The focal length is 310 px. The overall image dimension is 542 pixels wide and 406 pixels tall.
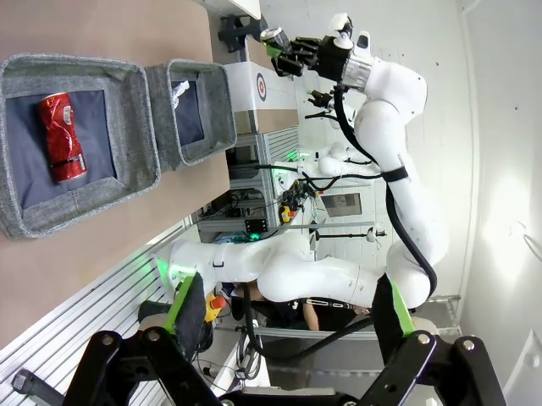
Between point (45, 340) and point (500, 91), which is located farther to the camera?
point (500, 91)

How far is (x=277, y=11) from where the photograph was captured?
9.702 feet

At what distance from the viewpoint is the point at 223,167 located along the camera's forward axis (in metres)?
0.924

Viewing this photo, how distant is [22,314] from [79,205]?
0.193m

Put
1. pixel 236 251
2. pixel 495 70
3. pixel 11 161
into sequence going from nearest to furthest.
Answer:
pixel 11 161, pixel 236 251, pixel 495 70

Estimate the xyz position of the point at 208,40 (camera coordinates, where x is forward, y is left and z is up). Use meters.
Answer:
(0.833, 0.199, 0.509)

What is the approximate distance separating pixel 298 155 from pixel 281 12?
185.0cm

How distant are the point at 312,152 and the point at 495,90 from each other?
1.839 m

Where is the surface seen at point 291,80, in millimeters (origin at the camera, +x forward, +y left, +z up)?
(2481, -152, 1076)

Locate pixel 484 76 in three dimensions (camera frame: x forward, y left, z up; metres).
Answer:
(2.283, -2.035, 1.257)

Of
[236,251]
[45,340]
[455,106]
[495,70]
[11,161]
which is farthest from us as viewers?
[455,106]

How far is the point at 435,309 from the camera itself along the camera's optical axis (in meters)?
3.443

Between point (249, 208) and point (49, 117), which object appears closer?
point (49, 117)

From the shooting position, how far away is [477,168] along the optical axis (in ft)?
9.291

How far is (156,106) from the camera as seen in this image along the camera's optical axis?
55.1cm

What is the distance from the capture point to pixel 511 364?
71.56 inches

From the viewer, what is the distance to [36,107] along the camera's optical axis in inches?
13.09

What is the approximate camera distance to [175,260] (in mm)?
854

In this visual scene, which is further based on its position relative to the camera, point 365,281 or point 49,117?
point 365,281

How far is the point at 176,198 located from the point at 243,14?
278.5cm

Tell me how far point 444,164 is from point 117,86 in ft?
10.847

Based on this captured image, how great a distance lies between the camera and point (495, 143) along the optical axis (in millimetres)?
2306

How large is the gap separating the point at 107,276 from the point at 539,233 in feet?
8.255
